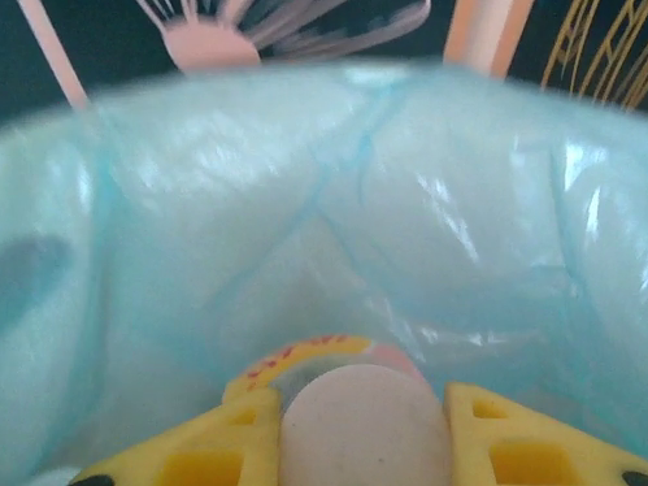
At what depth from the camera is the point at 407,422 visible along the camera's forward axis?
0.241 feet

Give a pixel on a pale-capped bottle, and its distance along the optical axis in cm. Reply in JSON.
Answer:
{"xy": [365, 471], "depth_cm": 6.5}

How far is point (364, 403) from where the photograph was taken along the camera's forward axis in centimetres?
7.6

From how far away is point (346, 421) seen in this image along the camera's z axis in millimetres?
76

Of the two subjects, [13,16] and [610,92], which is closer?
[13,16]

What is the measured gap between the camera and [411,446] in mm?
70

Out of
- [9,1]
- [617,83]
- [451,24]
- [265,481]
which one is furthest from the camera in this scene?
[617,83]

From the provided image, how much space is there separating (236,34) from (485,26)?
0.124m

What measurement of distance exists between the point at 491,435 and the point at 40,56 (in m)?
0.220

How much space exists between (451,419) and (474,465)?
1.1 centimetres

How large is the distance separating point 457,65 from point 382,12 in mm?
59

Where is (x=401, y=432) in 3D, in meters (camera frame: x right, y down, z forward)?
(0.011, 0.027, 0.073)

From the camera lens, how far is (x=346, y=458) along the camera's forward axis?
0.222ft

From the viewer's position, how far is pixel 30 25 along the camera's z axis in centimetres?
19.8

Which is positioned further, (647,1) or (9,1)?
(647,1)

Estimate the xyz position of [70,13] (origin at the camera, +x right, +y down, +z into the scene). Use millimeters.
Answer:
(-97, -88, 198)

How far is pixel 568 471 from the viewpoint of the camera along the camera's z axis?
0.204 ft

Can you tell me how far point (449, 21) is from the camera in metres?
0.244

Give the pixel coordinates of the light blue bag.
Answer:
[481, 241]
